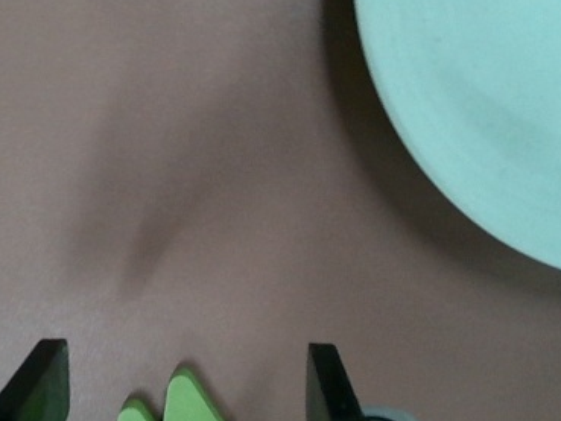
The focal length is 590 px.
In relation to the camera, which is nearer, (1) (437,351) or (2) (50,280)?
(2) (50,280)

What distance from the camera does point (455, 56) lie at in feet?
0.706

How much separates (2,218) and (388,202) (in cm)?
13.9

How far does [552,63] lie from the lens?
0.725 ft

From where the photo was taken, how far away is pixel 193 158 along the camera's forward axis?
20.8 centimetres

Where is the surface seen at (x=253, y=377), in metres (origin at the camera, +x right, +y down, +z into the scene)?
(-0.010, 0.060, 0.219)

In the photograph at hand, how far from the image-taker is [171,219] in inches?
8.22

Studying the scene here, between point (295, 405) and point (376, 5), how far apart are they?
0.144 meters

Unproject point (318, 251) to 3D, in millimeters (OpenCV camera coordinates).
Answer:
(13, 15, 218)

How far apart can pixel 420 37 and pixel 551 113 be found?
0.187 ft

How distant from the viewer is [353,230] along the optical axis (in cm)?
21.9

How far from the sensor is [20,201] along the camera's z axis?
0.200 meters

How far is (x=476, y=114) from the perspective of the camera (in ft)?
0.713

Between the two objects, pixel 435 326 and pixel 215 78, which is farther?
pixel 435 326

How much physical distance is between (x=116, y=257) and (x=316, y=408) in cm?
9.7

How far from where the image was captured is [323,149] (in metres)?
0.215

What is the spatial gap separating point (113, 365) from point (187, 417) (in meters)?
0.032

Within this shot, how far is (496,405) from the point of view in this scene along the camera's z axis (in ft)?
0.769

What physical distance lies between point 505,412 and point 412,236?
76 millimetres

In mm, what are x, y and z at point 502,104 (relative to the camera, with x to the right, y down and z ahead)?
(80, -39, 220)

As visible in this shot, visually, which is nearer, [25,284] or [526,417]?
[25,284]
